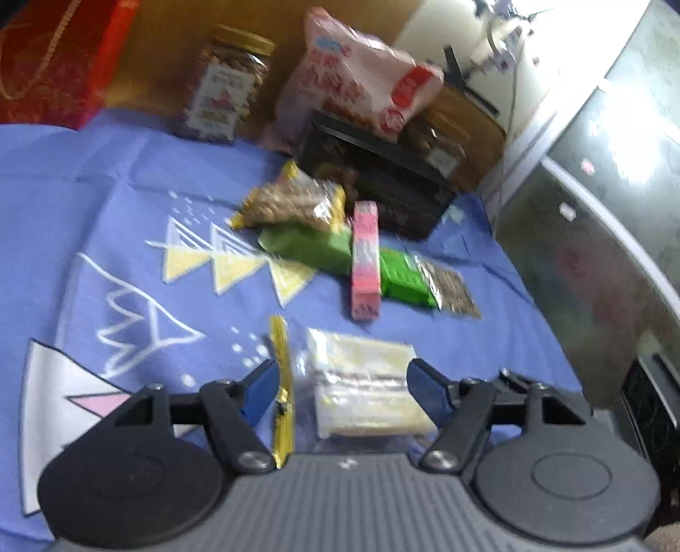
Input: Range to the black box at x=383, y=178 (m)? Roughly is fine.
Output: Roughly 0.35 meters.
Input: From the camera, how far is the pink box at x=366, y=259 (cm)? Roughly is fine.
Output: The camera is 26 centimeters from the pink box at x=366, y=259.
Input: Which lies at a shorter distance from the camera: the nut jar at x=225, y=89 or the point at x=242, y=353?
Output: The point at x=242, y=353 sits closer.
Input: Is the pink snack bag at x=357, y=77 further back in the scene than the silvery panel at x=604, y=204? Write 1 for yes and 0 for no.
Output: 0
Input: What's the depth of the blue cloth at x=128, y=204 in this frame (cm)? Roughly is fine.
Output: I'd say 19 centimeters.
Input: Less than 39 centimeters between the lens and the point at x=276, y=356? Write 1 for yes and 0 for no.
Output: 1
